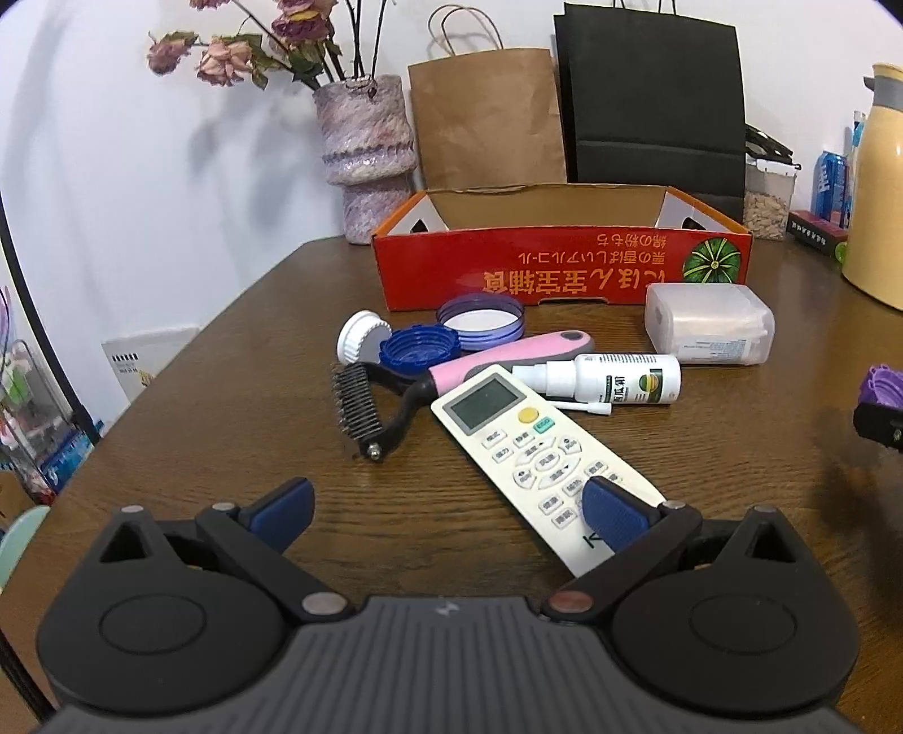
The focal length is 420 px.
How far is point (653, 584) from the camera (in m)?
0.06
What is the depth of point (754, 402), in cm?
21.8
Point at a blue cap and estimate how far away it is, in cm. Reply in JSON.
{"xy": [418, 350], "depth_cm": 27.1}
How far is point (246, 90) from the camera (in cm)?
54.8
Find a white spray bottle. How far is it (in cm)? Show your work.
Pixel: (616, 378)
Edge pixels: (596, 354), (596, 403)
Span in pixels = 403 - 354 = 49 px
True span ~ 2.7 cm
Depth = focal length * true span / span in pixels = 420 * 2.7 / 49 = 23.1 cm
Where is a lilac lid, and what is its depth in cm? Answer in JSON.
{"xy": [480, 316], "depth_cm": 33.3}
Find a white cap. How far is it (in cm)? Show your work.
Pixel: (362, 333)
Edge pixels: (352, 363), (374, 312)
Span in pixels = sqrt((374 - 352)**2 + (363 - 312)**2) = 56 px
True span ~ 3.8 cm
Depth = focal length * true span / span in pixels = 420 * 3.8 / 56 = 28.5 cm
